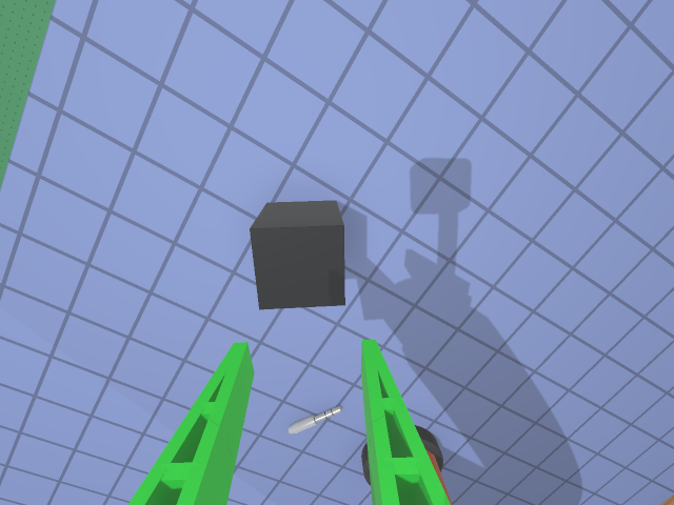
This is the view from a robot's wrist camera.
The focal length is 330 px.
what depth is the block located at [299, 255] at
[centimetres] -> That's 20.4 cm.
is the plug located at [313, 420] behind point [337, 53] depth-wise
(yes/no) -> Yes
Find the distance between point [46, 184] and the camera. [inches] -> Estimated at 9.9 in.
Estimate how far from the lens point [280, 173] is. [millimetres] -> About 260 mm.
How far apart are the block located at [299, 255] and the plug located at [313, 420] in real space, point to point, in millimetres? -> Best guess: 222 mm.
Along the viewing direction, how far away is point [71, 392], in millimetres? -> Somewhere near 321 mm.
